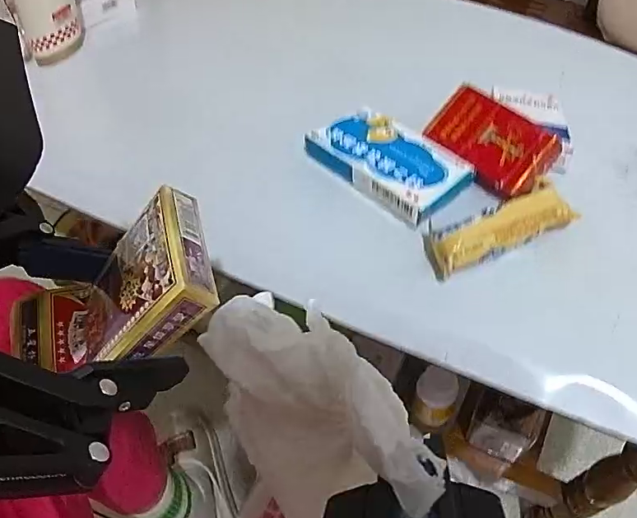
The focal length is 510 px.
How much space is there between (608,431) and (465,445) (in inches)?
13.83

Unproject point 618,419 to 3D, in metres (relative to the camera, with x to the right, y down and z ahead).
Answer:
(0.163, 0.086, 0.233)

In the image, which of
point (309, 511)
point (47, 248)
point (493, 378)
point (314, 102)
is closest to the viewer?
point (309, 511)

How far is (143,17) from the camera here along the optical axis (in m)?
0.578

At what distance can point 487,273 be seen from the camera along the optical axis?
29.7cm

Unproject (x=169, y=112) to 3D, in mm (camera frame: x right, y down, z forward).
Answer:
(-137, -132, 429)

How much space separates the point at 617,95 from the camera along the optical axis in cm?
42.6

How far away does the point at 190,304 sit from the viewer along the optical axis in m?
0.171

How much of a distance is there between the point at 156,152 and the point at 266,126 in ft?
0.300

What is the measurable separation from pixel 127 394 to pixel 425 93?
354 mm

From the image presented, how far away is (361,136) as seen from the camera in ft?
1.152

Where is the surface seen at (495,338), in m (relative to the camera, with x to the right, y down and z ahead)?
(0.099, 0.044, 0.269)

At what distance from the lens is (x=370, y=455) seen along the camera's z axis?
0.360 ft

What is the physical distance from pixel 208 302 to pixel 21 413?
76mm

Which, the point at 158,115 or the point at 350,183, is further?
the point at 158,115

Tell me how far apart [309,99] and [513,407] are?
389 mm

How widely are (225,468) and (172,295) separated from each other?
25.33 inches

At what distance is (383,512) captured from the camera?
0.086 metres

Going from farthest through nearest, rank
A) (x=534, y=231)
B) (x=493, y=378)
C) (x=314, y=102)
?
1. (x=314, y=102)
2. (x=534, y=231)
3. (x=493, y=378)

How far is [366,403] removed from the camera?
0.376ft

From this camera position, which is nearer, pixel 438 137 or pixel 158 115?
pixel 438 137

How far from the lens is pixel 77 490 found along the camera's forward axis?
0.437 feet

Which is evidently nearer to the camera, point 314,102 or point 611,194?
point 611,194
